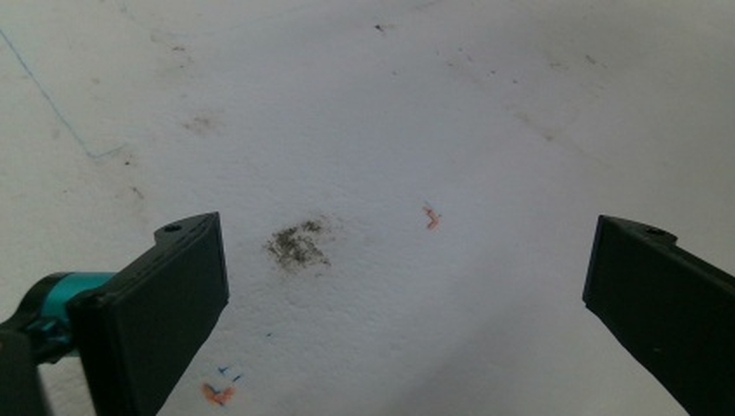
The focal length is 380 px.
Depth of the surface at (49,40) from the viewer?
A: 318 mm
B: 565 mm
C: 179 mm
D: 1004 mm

C

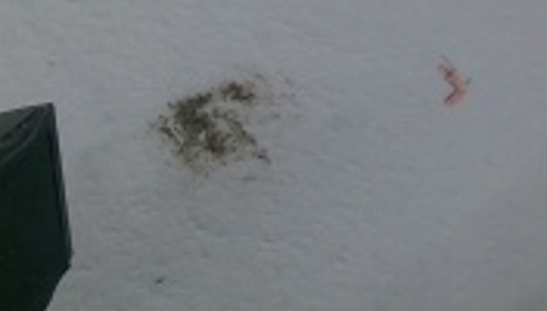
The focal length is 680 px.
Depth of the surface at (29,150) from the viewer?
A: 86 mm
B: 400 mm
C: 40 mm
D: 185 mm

A

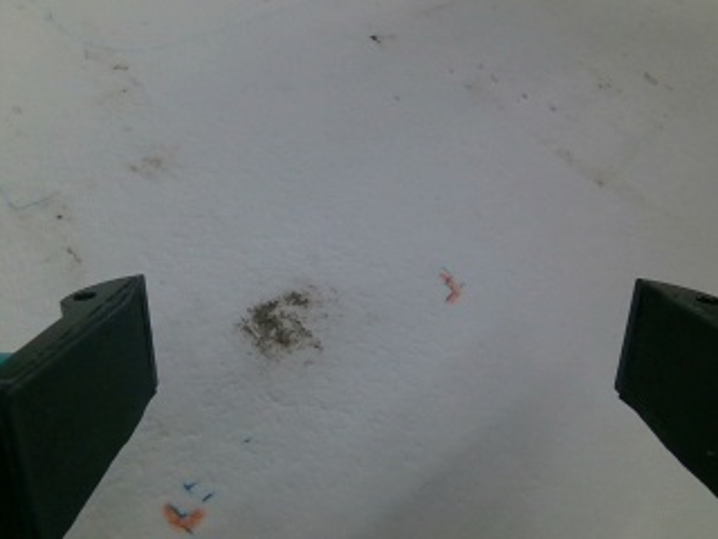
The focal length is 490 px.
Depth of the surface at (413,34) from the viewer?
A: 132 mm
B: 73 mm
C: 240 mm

C

